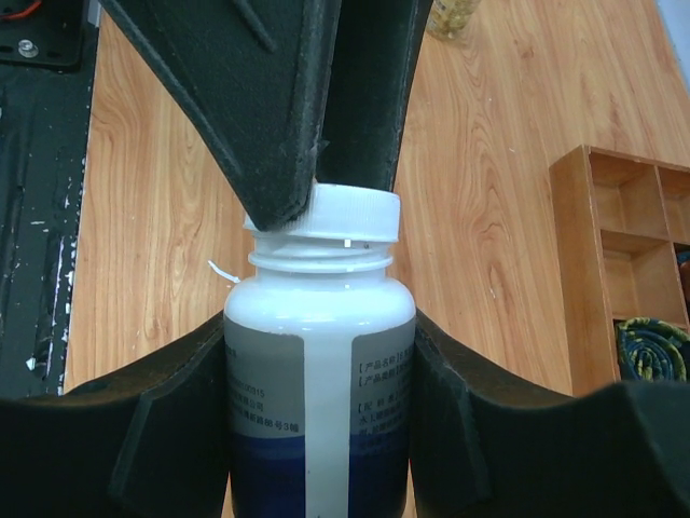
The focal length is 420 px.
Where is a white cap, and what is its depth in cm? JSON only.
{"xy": [341, 210], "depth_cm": 9.5}
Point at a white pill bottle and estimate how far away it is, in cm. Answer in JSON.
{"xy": [319, 326], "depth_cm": 8.9}
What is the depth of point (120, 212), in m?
0.332
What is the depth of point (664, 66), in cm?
55.8
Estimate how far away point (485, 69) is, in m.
0.477
